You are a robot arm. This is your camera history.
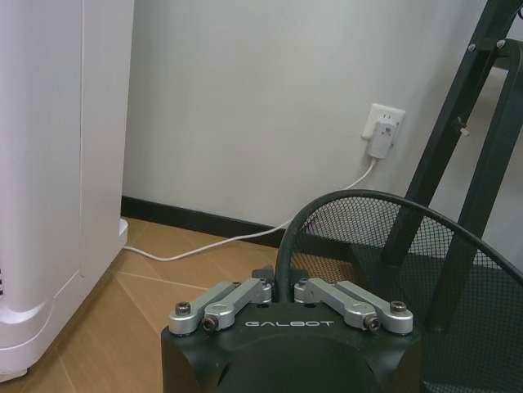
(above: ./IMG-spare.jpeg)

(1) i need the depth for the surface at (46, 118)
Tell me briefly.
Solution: About 33 centimetres from the camera.
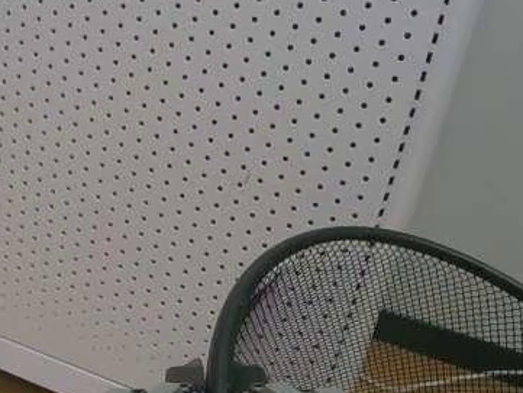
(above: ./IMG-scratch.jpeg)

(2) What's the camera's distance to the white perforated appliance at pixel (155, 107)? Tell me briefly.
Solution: 52 centimetres, roughly.
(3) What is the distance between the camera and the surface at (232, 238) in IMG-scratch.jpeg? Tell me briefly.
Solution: I'd say 53 centimetres.
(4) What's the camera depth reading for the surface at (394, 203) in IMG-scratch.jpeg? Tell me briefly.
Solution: 50 centimetres or so.
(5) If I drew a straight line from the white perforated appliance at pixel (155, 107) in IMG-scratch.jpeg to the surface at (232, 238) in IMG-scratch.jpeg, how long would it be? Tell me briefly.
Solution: It's about 14 centimetres.
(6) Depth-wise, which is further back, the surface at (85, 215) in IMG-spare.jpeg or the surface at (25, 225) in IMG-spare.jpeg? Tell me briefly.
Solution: the surface at (85, 215) in IMG-spare.jpeg
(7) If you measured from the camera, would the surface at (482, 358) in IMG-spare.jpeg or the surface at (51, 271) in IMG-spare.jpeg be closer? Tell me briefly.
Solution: I'd say the surface at (51, 271) in IMG-spare.jpeg.
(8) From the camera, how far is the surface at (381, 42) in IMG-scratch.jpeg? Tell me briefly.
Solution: Somewhere near 47 centimetres.
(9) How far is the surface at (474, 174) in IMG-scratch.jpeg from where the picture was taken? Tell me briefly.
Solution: Close to 98 centimetres.
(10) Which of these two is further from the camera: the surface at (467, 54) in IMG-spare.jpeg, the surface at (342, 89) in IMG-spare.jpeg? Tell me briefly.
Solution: It's the surface at (342, 89) in IMG-spare.jpeg.
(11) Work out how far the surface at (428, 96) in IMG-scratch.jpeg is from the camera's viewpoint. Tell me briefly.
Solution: 47 centimetres, roughly.
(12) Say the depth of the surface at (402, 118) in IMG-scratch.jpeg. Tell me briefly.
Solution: I'd say 47 centimetres.
